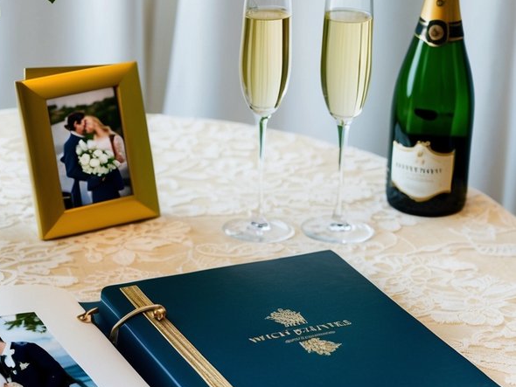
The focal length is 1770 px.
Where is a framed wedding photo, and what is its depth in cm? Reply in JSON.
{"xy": [87, 147], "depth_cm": 172.8}
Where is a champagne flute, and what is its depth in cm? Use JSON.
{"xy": [264, 80], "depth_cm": 167.7}
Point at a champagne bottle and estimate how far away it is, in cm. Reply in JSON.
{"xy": [433, 96], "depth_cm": 182.1}
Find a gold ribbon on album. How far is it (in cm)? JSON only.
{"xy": [195, 363], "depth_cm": 143.7}
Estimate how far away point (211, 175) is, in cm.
188.8
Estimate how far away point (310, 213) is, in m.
1.80
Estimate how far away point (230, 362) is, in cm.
144.4
